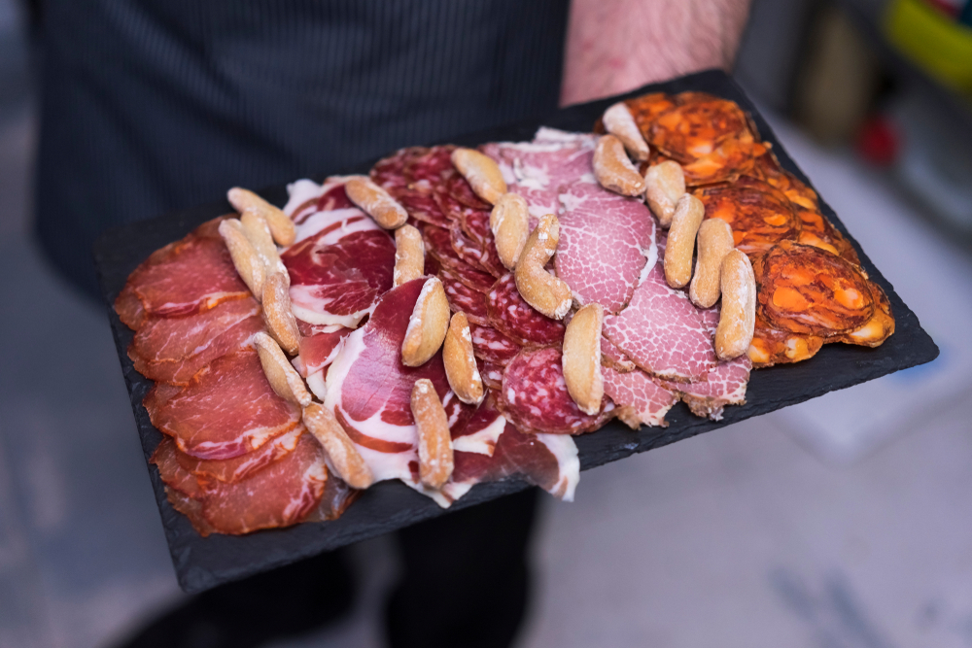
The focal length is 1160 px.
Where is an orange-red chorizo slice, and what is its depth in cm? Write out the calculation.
Pixel: (811, 291)
Edges: (753, 272), (874, 311)
Size in the image = √((874 − 753)² + (311 − 272)²) = 127 px
Physical size ≈ 5.2 cm
Distance = focal length × physical size ÷ size in the image = 1160 × 5.2 ÷ 127 = 47.5 cm
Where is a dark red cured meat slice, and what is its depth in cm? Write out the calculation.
Pixel: (223, 408)
Edges: (149, 416), (296, 406)
Size in the image = √((296 − 149)² + (416 − 406)²) = 147 px
Physical size ≈ 6.0 cm
Distance = focal length × physical size ÷ size in the image = 1160 × 6.0 ÷ 147 = 47.3 cm
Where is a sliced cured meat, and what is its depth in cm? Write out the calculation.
Pixel: (251, 493)
Edges: (171, 498), (325, 487)
Size in the image = √((325 − 171)² + (498 − 487)²) = 154 px
Physical size ≈ 6.0 cm
Distance = focal length × physical size ÷ size in the image = 1160 × 6.0 ÷ 154 = 45.2 cm
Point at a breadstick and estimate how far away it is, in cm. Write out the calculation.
Pixel: (736, 306)
Edges: (730, 359), (739, 251)
Size in the image = √((739 − 730)² + (359 − 251)²) = 108 px
Physical size ≈ 4.4 cm
Distance = focal length × physical size ÷ size in the image = 1160 × 4.4 ÷ 108 = 47.3 cm
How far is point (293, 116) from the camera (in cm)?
62.9
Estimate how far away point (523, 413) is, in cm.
46.1
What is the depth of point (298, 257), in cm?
50.3
